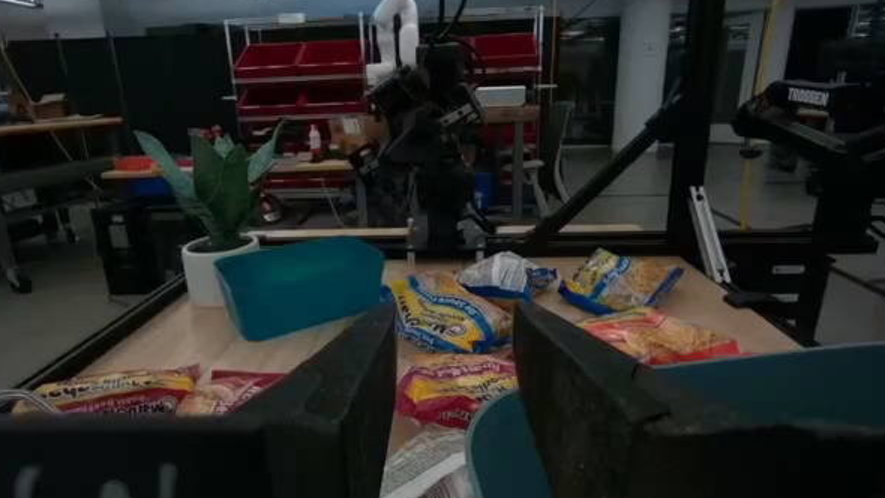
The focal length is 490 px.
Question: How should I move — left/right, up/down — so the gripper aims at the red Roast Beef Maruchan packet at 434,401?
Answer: 0.0 centimeters left, 15.9 centimeters down.

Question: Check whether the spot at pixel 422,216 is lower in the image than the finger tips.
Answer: No.

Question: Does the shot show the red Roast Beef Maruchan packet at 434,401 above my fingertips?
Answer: No.

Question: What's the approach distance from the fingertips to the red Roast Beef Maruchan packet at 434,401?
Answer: 17.8 centimeters.

